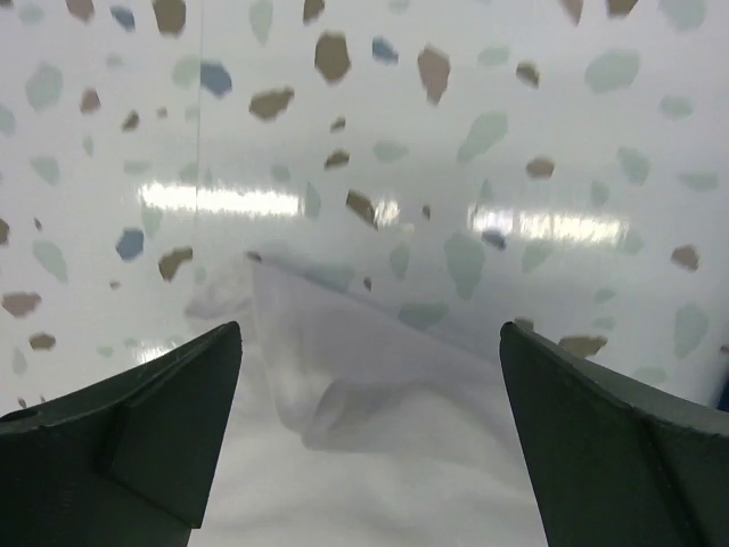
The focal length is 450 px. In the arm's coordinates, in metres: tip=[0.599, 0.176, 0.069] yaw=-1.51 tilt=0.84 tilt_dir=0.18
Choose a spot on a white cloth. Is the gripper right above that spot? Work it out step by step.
White cloth: pixel (370, 435)
Spot straight below the gripper: (383, 318)
Gap right in the image ≈ -0.006 m
Gap up in the image ≈ -0.054 m
Image right, in the arm's axes = (cos(yaw), sin(yaw)) = (cos(-1.51), sin(-1.51)) = (0.061, -0.998)
Image up, in the arm's axes = (-sin(yaw), cos(yaw)) = (0.998, 0.061)
Move = gap right × image right + gap up × image up = -0.006 × (0.061, -0.998) + (-0.054) × (0.998, 0.061) = (-0.054, 0.003) m
Target = tip + move = (0.599, 0.176) + (-0.054, 0.003) = (0.545, 0.179) m
Distance to move = √((-0.054)² + 0.003²) = 0.054 m
Lined up (within 0.02 m)? 0.054 ≥ 0.02, so no
